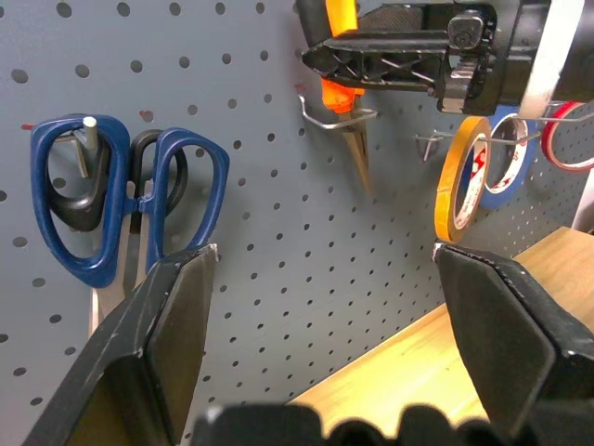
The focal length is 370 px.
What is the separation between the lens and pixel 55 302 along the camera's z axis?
0.652ft

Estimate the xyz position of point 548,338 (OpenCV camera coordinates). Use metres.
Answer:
(0.044, 0.020, 0.063)

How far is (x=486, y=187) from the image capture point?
1.267 feet

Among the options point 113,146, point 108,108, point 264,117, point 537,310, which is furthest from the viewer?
point 264,117

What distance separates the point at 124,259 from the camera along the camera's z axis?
0.174 m

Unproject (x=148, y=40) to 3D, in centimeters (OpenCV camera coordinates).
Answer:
(-7.3, -9.1, 17.8)

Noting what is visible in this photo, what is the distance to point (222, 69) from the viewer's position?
20.3 centimetres

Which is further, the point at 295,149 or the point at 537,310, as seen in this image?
the point at 295,149

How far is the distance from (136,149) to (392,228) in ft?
0.805

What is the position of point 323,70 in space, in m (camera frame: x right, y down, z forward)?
(0.014, -0.084, 0.197)

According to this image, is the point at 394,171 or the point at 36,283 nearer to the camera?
the point at 36,283

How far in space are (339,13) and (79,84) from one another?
13.4 centimetres

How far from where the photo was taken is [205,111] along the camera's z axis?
207 mm

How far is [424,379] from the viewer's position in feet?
1.184

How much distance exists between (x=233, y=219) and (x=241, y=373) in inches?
5.48

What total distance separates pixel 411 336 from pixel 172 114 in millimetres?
346

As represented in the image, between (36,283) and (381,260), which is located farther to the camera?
(381,260)

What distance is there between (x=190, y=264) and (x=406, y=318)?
37.8 centimetres

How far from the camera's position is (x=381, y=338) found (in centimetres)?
40.8

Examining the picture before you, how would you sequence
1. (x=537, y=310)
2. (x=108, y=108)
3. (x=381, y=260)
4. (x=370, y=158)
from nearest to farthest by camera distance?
(x=537, y=310) → (x=108, y=108) → (x=370, y=158) → (x=381, y=260)

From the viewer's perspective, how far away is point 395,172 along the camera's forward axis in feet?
1.046

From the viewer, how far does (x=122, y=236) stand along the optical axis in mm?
169

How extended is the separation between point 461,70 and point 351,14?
0.066 m
